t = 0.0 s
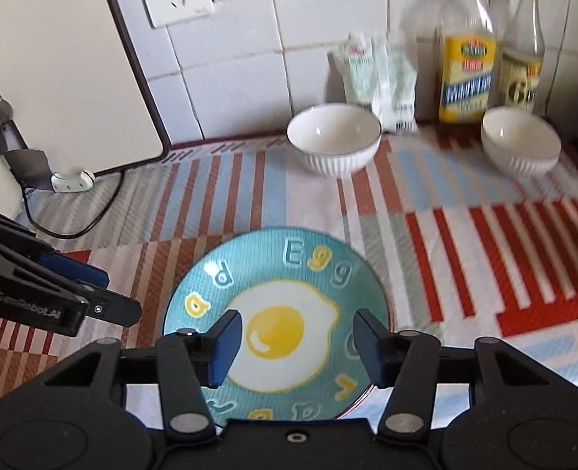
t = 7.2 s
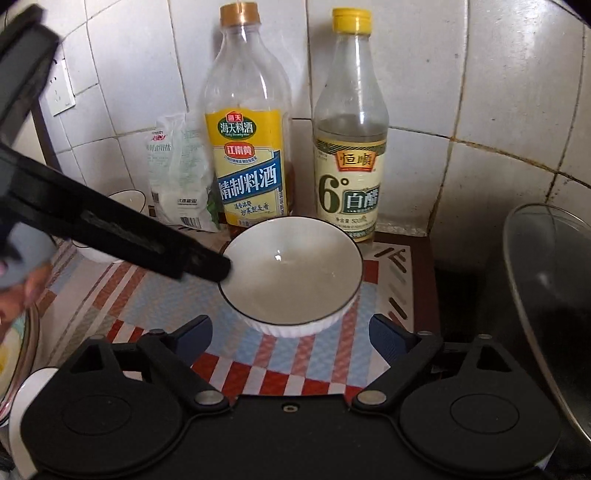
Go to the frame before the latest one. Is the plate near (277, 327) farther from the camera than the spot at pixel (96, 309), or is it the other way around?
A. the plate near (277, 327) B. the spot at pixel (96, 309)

A.

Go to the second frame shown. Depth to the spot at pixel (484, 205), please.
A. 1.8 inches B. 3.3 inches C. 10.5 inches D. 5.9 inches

C.

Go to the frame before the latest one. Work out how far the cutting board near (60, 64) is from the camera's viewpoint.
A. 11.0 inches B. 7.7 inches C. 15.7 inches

C.

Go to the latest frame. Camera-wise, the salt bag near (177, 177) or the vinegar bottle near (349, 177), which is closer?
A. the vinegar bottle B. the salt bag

A.

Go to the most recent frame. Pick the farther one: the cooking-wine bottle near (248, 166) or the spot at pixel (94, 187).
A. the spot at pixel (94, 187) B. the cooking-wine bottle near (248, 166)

A.

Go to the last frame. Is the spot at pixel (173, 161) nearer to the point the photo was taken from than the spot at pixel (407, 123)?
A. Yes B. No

B.

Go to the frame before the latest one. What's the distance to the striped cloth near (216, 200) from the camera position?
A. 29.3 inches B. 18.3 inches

B.

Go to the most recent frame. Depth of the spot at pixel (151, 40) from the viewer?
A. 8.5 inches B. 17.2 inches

A.

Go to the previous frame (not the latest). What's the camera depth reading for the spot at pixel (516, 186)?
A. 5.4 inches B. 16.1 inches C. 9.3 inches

B.

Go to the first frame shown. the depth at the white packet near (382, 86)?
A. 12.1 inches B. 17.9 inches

B.

